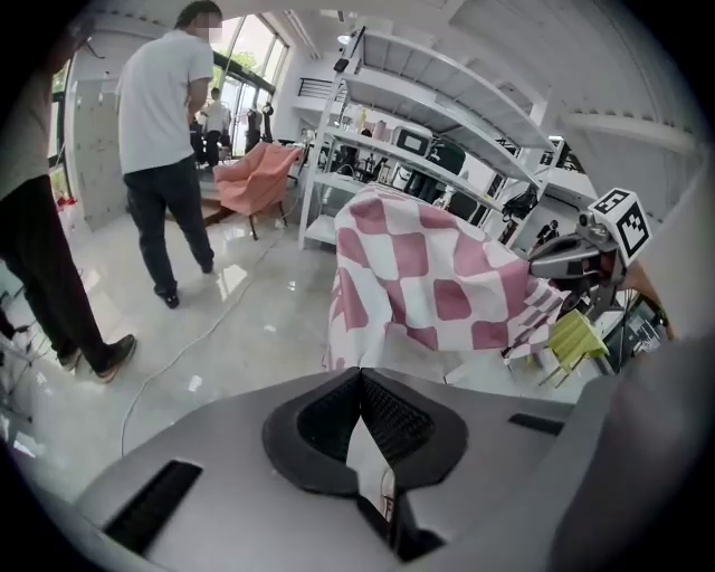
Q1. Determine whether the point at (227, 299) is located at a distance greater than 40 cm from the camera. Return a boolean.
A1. true

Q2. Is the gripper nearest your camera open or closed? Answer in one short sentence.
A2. Its jaws are closed together.

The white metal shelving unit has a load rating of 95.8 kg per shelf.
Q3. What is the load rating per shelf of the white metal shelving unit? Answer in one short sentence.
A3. The shelving unit is rated for 95.8 kg per shelf.

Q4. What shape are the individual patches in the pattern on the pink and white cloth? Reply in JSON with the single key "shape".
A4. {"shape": "square"}

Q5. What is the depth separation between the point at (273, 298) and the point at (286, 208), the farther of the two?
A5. 88.3 cm

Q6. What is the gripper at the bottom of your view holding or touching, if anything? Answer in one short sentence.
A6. It is gripping part of a pale cloth.

